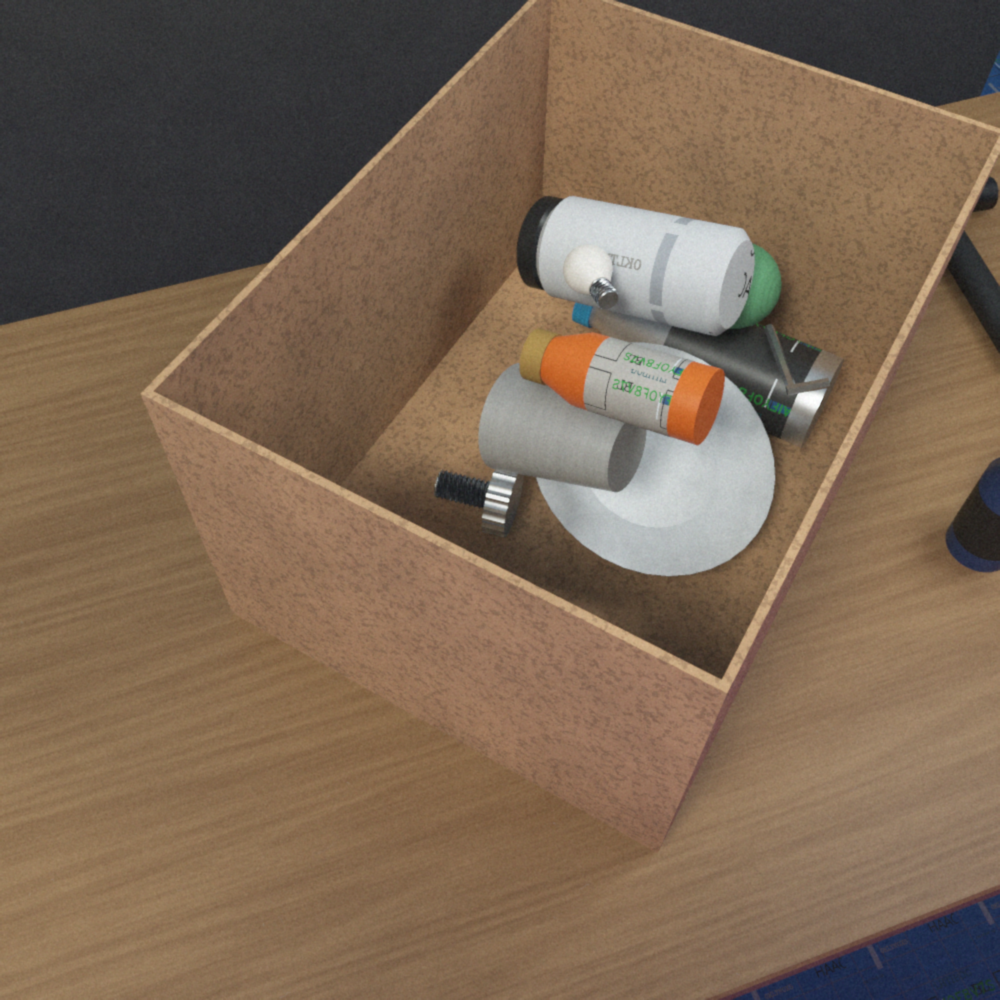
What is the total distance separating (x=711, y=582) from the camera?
71.0cm

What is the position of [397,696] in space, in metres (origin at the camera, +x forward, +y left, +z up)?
(0.651, 0.061, -0.117)

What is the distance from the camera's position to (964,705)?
2.187ft

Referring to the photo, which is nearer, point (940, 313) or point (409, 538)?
point (409, 538)

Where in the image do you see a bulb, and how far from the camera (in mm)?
(591, 274), 649 mm

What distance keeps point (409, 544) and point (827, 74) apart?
1.311 feet

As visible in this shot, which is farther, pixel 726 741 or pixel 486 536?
pixel 486 536

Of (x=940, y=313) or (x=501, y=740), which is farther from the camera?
(x=940, y=313)

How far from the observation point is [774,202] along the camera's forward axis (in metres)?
0.741

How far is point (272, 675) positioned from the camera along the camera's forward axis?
675 mm

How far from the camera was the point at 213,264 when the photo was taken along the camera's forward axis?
1163 millimetres

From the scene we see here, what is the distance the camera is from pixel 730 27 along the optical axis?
1.141 meters

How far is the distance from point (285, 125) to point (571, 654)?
75.6 centimetres

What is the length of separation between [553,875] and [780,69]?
49.5 cm

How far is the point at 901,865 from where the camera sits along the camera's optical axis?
0.613 metres

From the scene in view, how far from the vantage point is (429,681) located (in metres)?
0.602

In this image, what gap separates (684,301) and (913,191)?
0.166 metres

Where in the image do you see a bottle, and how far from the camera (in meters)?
(626, 382), 0.579 meters

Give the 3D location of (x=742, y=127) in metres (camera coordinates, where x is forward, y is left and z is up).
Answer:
(0.711, -0.157, 0.242)
